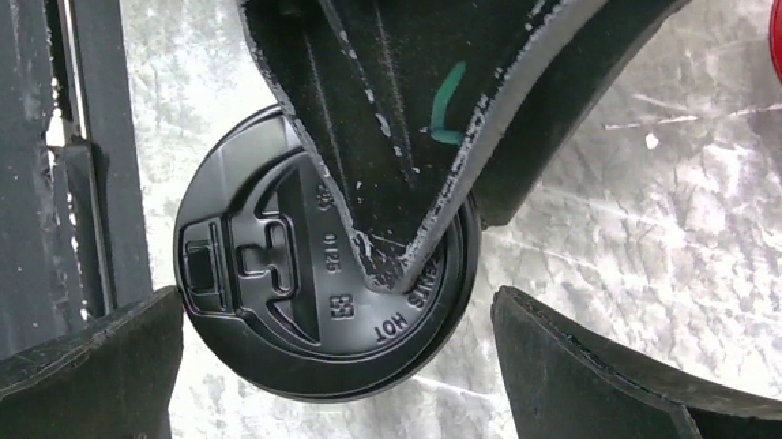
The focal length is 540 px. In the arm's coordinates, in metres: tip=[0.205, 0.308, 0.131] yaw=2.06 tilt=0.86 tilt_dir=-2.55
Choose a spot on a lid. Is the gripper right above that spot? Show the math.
Lid: at (278, 297)
Where the gripper would land: (337, 298)
Error right in the image ≈ -0.017 m
Error up in the image ≈ 0.000 m
Image right, in the arm's axes = (cos(yaw), sin(yaw)) = (cos(2.06), sin(2.06)) = (-0.470, 0.883)
Image up, in the arm's axes = (-sin(yaw), cos(yaw)) = (-0.883, -0.470)
Move = error right × image right + error up × image up = -0.017 × (-0.470, 0.883) + 0.000 × (-0.883, -0.470) = (0.008, -0.015) m
Goal = tip + move = (0.205, 0.308) + (0.008, -0.015) = (0.213, 0.293) m
Length of the move = √(0.008² + (-0.015)²) = 0.017 m
Lined up (within 0.02 m)? 0.017 < 0.02, so yes
